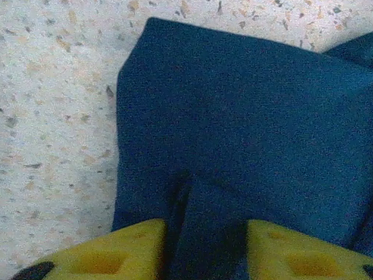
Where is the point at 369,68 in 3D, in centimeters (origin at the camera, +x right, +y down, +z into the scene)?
(6.8, -2.7, 10.1)

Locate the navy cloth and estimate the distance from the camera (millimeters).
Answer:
(262,114), 99 millimeters

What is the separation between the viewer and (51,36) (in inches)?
3.85

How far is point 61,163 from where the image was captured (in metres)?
0.103

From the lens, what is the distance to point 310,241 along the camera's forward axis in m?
0.073

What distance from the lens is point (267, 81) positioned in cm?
9.8

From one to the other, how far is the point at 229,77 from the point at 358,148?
0.186 ft

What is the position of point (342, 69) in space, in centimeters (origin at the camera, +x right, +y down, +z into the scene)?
(5.6, -2.5, 9.8)

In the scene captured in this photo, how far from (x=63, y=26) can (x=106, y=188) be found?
5.8cm

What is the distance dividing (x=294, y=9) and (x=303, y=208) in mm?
76

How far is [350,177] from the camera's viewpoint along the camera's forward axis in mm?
105

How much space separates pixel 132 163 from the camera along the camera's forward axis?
9.8cm

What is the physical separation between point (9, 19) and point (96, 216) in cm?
7.3

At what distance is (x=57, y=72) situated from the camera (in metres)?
0.099

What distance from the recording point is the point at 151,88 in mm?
95
